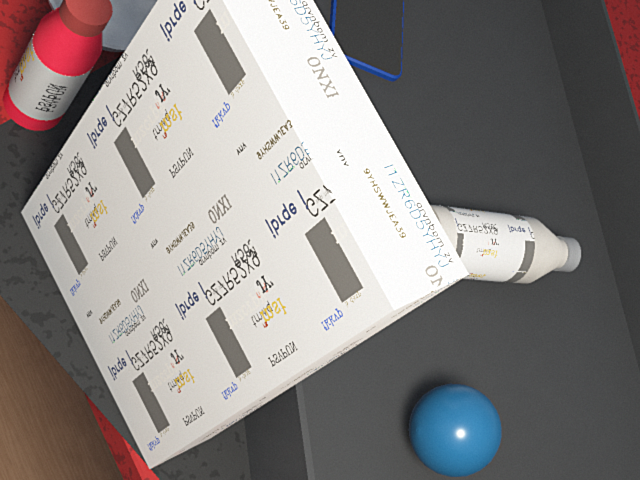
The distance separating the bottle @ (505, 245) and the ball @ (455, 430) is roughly 17.5 centimeters.
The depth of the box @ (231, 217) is 53.0 centimeters.
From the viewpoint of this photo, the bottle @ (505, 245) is 84.6 centimeters away.
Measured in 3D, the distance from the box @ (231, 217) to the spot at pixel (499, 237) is 36.5 centimeters.
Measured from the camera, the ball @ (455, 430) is 73.9 centimeters away.
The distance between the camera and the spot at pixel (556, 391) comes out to 88.3 centimeters.
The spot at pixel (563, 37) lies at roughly 106.5 centimeters from the camera.
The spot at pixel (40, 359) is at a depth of 149.0 centimeters.
